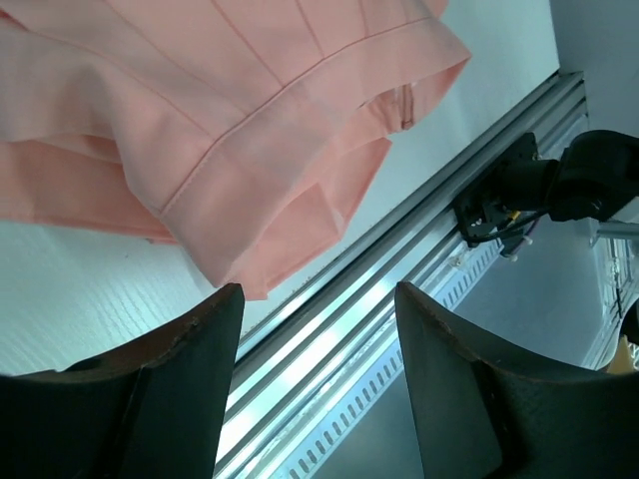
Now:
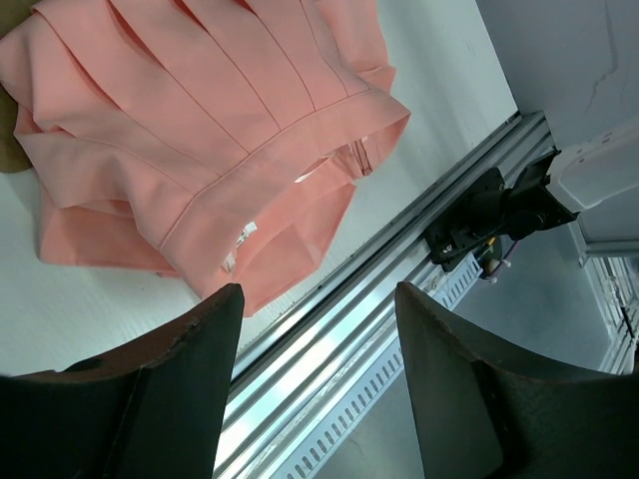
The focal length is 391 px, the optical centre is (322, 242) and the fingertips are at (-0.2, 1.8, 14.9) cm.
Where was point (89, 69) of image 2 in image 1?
out of view
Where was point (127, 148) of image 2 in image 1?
[113, 58]
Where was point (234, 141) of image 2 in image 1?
[264, 65]
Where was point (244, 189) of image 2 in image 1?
[278, 135]
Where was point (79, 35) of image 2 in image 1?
out of view
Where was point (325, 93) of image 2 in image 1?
[382, 13]
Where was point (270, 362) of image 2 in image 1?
[277, 347]
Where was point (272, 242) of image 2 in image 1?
[290, 206]
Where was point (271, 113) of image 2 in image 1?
[313, 31]
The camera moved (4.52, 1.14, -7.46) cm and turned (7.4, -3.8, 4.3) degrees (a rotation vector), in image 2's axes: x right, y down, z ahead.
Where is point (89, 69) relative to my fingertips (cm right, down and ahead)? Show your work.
Match in image 1: out of view, so can't triangulate
Depth ~ 27.6 cm
Right of the camera ~ -16.7 cm
Down from the camera ~ -12.4 cm
Offset = (right, down, depth) - fingertips = (-16.7, -12.4, 27.6) - (-0.2, 1.8, 14.9) = (-16.5, -14.2, 12.7) cm
Would closing now pinch that exact spot? no
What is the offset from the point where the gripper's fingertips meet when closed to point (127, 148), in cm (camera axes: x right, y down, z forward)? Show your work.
Match in image 1: (113, 58)
Lens distortion: small
Corrected for the turn = (113, 58) rotated by (-7.4, 3.8, -4.3) degrees = (144, 135)
Disparity in x = 144 - 127 = 17 px
Pixels from centre = 144 - 322 = -178 px
Depth = (focal length * move right - pixels from centre * move ahead) / disparity = (391 * 4.52 - (-178) * (-7.46)) / 17 = (1767.32 - 1327.88) / 17 = 439.44 / 17 = 25.8 cm
Right of the camera ~ -13.0 cm
Down from the camera ~ -6.3 cm
Offset = (right, down, depth) - fingertips = (-13.0, -6.3, 25.8) - (-0.2, 1.8, 14.9) = (-12.8, -8.1, 10.9) cm
Would closing now pinch that exact spot? no
